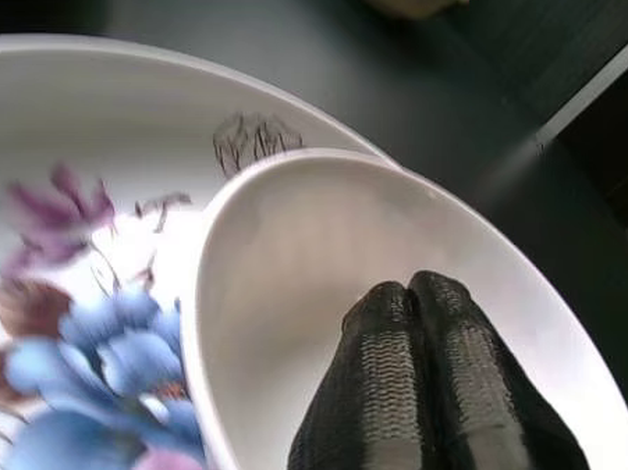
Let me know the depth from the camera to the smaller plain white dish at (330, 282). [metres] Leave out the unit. 0.168
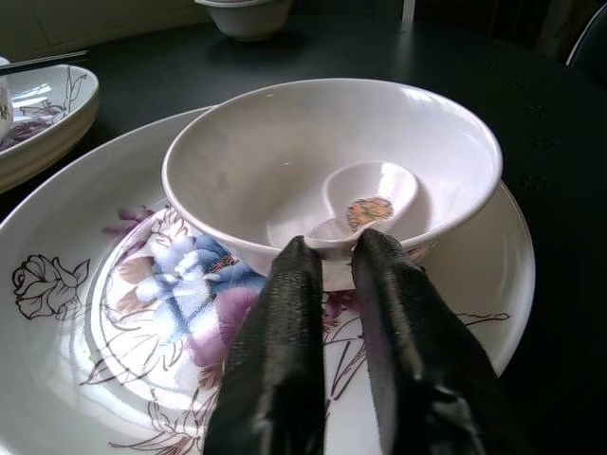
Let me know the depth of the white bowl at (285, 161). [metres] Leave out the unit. 0.204
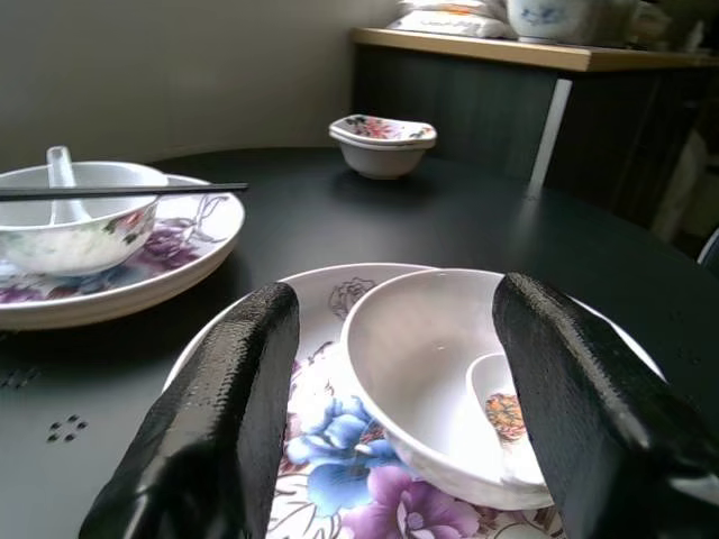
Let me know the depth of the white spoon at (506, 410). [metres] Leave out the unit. 0.213
